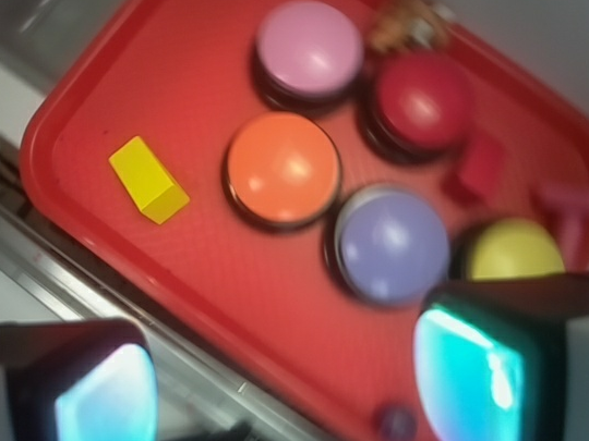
I want to know how far point 449,270 is from the camera. -> 253 millimeters
Point 263,261 is how far from point 471,231? -> 148 millimeters
Compute the depth of point 263,261 in camera coordinates. -> 259 millimeters
What depth would a depth sensor at the camera report for point 27,252? -> 237 millimeters
Is distance camera to point 98,259 smaller than 100 millimeters? (yes/no) -> No
what depth is point 143,286 at -> 243 millimeters
How far away from the viewer does point 49,46 sit? -> 276 millimeters
Can you tell how far point 471,231 is from the camera? -> 250 millimeters
